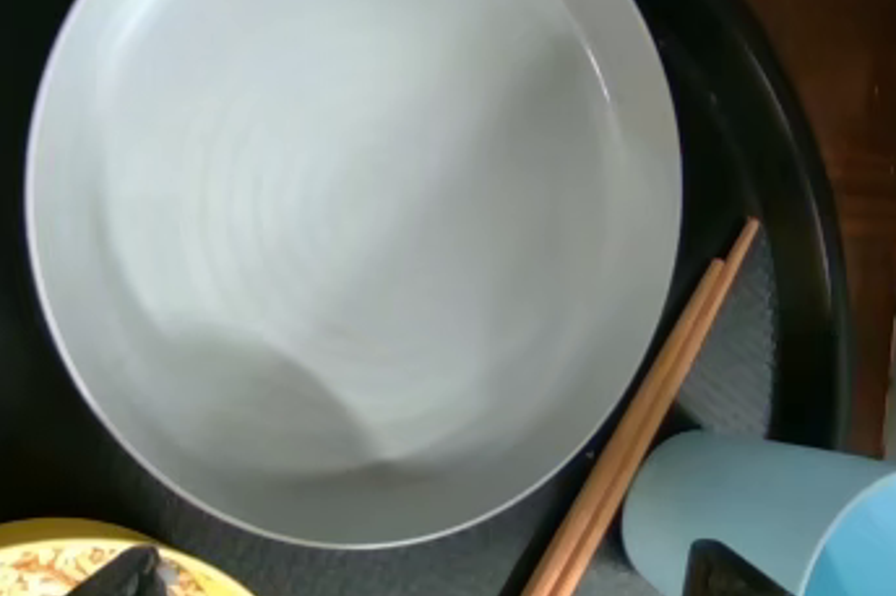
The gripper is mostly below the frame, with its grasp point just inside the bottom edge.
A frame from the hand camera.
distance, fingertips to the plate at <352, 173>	15.6 centimetres
